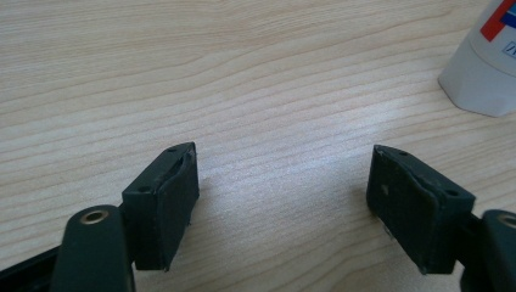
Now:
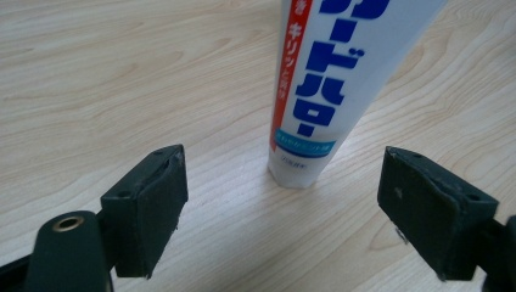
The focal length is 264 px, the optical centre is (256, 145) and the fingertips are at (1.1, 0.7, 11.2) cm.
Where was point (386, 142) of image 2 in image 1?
out of view
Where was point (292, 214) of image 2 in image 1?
[479, 144]
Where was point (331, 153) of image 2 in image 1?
out of view
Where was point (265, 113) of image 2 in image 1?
[432, 24]
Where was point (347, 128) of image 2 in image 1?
out of view
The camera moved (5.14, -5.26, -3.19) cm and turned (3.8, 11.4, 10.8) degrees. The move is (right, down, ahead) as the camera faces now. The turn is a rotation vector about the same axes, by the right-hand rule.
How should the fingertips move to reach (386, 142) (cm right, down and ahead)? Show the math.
In image 1: out of view, so can't triangulate
Estimated depth ~ 20.6 cm
Right of the camera = (x - centre x) * depth / focal length = (386 - 256) * 20.6 / 264 = 10.1 cm
Down from the camera = (y - centre y) * depth / focal length = (142 - 145) * 20.6 / 264 = -0.2 cm
Offset = (right, down, depth) - fingertips = (10.1, -0.2, 20.6) - (1.1, 0.7, 11.2) = (9.0, -0.9, 9.4) cm
If I closed now, would that point be between the fingertips? no
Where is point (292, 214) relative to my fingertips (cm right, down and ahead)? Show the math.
In image 1: (479, 144)
Lens distortion: small
Corrected for the turn = (479, 144) rotated by (-3.8, -11.4, -10.8) degrees = (399, 129)
Parallax in x = 399 - 292 = 107 px
Pixels from centre = 399 - 256 = 143 px
Depth = (focal length * move right - pixels from centre * move ahead) / parallax = (264 * 5.14 - 143 * (-3.19)) / 107 = (1356.96 - (-456.17)) / 107 = 1813.13 / 107 = 16.9 cm
Right of the camera = (x - centre x) * depth / focal length = (292 - 256) * 16.9 / 264 = 2.3 cm
Down from the camera = (y - centre y) * depth / focal length = (214 - 145) * 16.9 / 264 = 4.4 cm
Offset = (right, down, depth) - fingertips = (2.3, 4.4, 16.9) - (1.1, 0.7, 11.2) = (1.2, 3.7, 5.7) cm
If I closed now, would that point be between the fingertips? no
